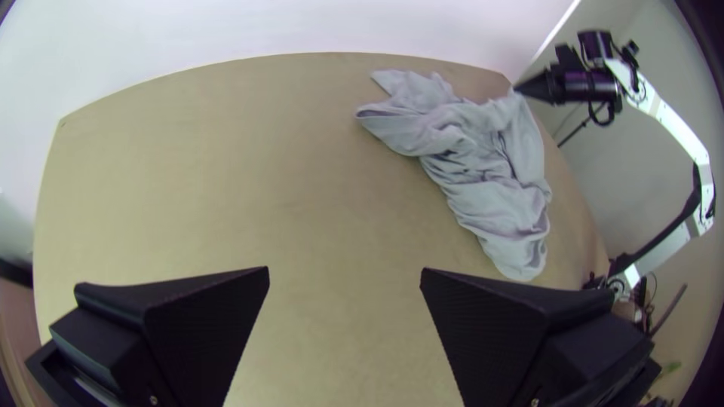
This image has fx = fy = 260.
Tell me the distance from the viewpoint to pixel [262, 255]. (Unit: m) It's 0.27 metres away.
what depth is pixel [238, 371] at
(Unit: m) Roughly 0.21 metres.
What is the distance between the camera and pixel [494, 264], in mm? Looks like 339 millimetres.
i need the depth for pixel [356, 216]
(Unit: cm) 31 centimetres from the camera.
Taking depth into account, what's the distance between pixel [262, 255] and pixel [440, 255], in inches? I'd say 9 inches.
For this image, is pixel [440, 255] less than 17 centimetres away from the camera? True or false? false
